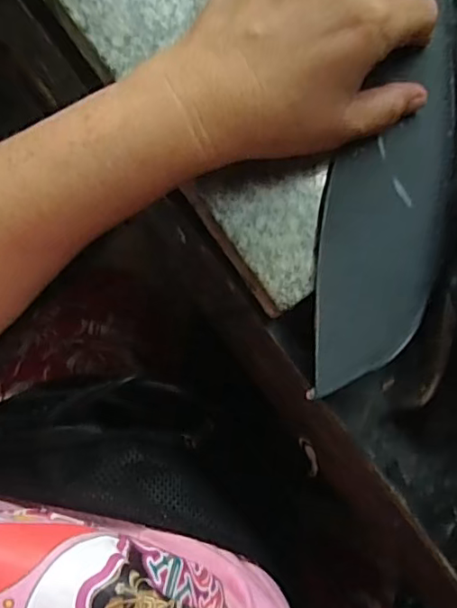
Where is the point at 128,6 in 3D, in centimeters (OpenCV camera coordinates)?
(-4.9, -14.0, 28.9)

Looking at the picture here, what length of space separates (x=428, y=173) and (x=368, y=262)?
0.06 meters

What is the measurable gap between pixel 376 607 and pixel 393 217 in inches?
16.04

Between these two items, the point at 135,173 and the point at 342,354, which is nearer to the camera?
the point at 135,173

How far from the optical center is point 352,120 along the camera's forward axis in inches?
10.74

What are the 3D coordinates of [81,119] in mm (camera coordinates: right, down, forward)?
(-61, -74, 241)

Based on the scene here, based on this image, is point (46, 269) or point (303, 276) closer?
point (46, 269)

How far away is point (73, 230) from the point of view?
0.24 meters

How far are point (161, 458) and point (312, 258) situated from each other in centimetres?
15.0

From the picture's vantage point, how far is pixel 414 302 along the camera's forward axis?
0.940 ft

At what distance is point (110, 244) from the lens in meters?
0.51

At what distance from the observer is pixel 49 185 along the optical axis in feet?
0.76

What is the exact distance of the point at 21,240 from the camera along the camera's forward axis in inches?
9.22

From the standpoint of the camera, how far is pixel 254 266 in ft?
0.91

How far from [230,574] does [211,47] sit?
0.897 ft

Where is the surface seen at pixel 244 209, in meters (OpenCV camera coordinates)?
(0.007, -0.044, 0.281)

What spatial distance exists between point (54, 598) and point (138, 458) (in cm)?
12.6

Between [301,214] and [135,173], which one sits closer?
[135,173]

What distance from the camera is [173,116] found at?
0.790 ft

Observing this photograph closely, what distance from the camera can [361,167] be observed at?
0.974ft

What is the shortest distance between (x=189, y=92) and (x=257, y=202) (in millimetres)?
63
